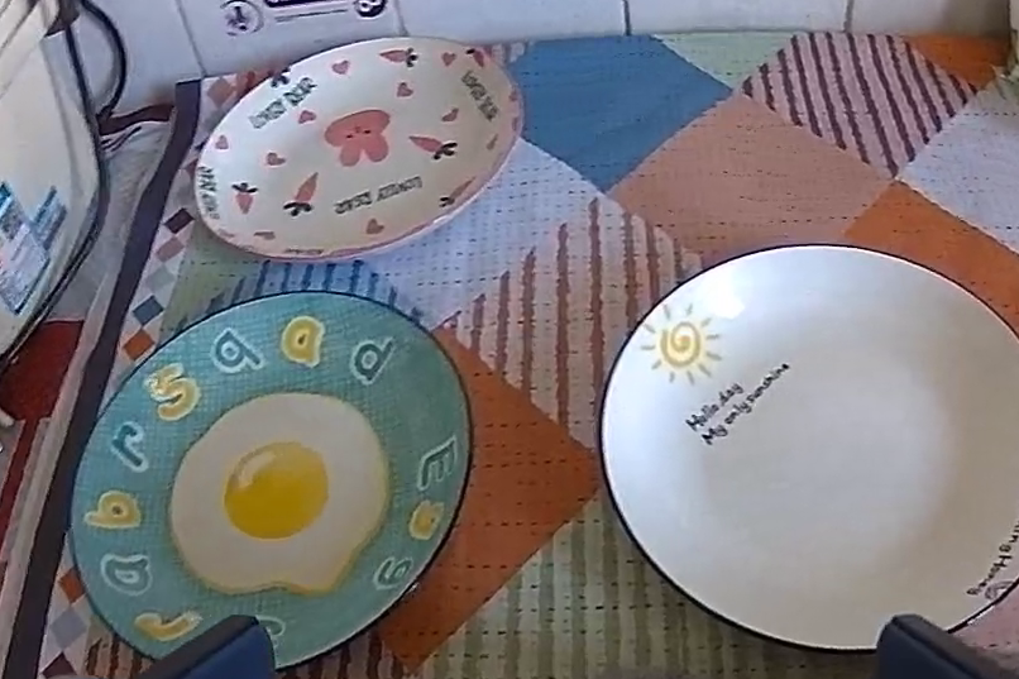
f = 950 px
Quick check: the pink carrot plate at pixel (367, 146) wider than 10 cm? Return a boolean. true
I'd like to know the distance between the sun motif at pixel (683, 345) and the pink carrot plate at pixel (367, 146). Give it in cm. 25.8
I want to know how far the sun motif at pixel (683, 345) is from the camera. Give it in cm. 44.0
